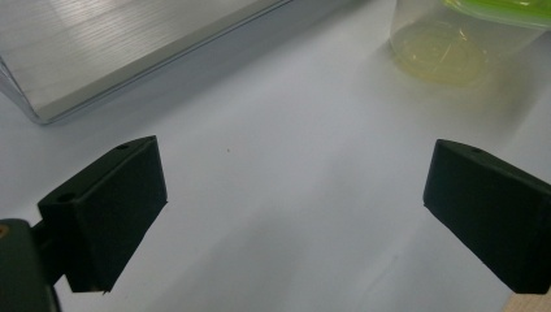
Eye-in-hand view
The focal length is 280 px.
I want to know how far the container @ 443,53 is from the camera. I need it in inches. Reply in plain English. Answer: The range from the camera to the container @ 443,53 is 8.2 in.
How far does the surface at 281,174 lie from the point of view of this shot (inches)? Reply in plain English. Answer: The picture puts the surface at 281,174 at a depth of 6.3 in.
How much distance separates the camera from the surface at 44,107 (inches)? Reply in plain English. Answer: Seen from the camera, the surface at 44,107 lies at a depth of 6.5 in.
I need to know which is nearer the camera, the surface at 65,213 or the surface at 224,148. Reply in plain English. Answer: For the surface at 65,213 versus the surface at 224,148, closer to the camera is the surface at 65,213.
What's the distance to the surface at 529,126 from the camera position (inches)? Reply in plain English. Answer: The camera is separated from the surface at 529,126 by 7.2 in.
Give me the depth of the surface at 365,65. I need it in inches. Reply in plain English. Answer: The estimated depth of the surface at 365,65 from the camera is 8.3 in.
